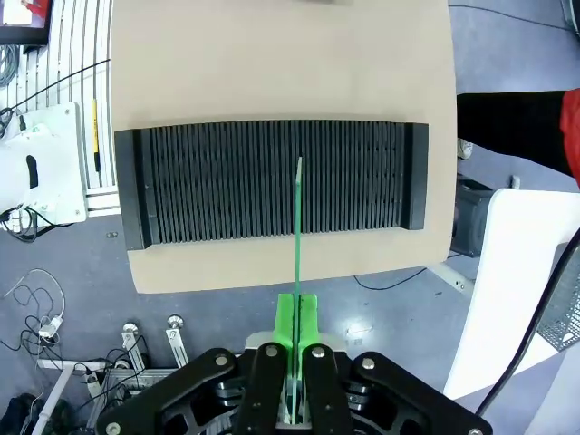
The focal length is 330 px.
The spot at <280, 247> and the spot at <179, 115>: which of them is farther from the lens? Answer in JSON.
=> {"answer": "spot at <280, 247>"}
distance camera the spot at <59, 421>
(Unit: cm) Answer in JSON.
=> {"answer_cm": 141.6}
At what distance from the camera does the spot at <82, 366> appear (cm)? Answer in JSON.
=> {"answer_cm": 143.8}
camera to the spot at <339, 41> distance pls
(Unit: cm) Answer in JSON.
=> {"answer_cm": 46.2}
Could you tell me how far apart the spot at <339, 41> and the spot at <435, 332> really are (cm)? Answer in JSON.
=> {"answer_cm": 190.7}
Compared with the spot at <435, 332>, is the spot at <361, 21> farther from the camera? Answer in JSON.
=> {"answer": false}
Can you measure the spot at <361, 21> to the spot at <280, 247> (cm)? Answer in JSON.
=> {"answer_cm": 40.8}
